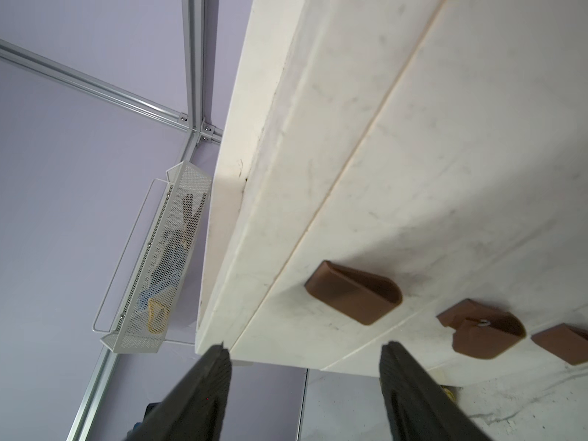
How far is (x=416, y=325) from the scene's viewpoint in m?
0.133

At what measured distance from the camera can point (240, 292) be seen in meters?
0.111

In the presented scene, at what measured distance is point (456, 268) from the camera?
0.319ft

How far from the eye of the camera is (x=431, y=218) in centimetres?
7.8

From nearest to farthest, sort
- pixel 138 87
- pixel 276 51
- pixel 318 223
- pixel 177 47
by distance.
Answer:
pixel 318 223
pixel 276 51
pixel 177 47
pixel 138 87

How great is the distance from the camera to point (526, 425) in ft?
0.620

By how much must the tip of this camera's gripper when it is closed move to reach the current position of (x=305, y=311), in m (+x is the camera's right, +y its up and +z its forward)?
(0.002, 0.007, 0.027)

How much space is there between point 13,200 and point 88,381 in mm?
362

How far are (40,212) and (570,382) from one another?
801 millimetres

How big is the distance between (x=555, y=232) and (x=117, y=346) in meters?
0.502

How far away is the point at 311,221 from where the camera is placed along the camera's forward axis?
0.265 feet

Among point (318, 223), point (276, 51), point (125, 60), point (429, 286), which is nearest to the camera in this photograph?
point (318, 223)

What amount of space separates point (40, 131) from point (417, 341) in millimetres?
770

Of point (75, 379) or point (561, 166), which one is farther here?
point (75, 379)

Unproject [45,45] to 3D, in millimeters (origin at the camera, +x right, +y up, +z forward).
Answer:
(-514, 338, 523)

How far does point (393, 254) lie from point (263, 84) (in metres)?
0.184

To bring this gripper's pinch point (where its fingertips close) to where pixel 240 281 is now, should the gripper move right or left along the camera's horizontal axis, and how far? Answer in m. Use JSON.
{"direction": "left", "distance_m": 0.026}

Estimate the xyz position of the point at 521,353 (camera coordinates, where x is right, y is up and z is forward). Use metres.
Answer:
(0.157, -0.085, 0.165)

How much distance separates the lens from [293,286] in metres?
0.107

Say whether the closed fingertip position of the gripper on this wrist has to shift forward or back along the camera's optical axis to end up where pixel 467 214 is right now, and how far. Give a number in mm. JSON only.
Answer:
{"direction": "back", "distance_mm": 20}

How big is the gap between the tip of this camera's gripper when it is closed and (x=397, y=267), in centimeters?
4.9

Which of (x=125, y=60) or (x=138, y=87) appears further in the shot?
(x=138, y=87)

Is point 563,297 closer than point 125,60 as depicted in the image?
Yes

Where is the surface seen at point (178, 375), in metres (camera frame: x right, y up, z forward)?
(-0.244, -0.305, 0.538)

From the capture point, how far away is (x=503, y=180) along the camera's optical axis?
0.212 feet

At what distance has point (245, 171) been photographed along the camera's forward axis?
261mm

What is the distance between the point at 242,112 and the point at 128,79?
0.497 m
